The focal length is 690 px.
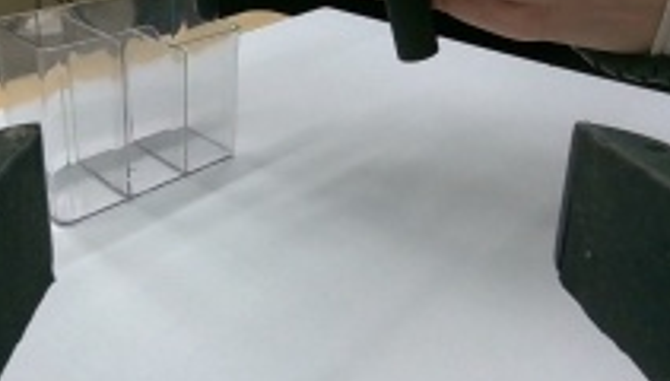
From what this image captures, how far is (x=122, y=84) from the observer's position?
341mm

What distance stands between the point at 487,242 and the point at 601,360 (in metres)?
0.087

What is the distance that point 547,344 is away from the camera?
0.321 m

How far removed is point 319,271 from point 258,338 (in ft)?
0.186

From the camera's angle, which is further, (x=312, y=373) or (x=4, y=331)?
(x=312, y=373)

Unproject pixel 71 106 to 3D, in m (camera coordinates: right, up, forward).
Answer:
(-0.129, 0.041, 0.323)

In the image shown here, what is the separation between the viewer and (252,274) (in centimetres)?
34.0

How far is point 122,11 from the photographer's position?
0.392 m

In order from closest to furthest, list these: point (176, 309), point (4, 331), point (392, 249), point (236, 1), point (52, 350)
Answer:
point (4, 331), point (52, 350), point (176, 309), point (392, 249), point (236, 1)

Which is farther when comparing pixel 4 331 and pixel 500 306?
pixel 500 306

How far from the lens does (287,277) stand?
0.341 metres

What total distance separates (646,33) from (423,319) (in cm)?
16.9

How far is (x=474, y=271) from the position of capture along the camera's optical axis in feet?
1.184

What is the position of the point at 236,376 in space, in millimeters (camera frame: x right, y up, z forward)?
(-40, -74, 283)

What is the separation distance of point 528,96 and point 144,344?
1.301 feet

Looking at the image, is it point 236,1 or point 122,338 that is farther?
point 236,1

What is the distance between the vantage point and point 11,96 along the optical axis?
338mm

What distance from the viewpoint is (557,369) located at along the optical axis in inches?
12.12

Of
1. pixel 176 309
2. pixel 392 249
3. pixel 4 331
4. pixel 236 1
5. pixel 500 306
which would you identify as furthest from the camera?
pixel 236 1

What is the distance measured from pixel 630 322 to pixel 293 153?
1.201ft

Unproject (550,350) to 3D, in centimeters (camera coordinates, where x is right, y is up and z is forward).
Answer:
(9.1, -6.8, 31.7)

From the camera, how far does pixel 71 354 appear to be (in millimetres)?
282

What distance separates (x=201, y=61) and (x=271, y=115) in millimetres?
125
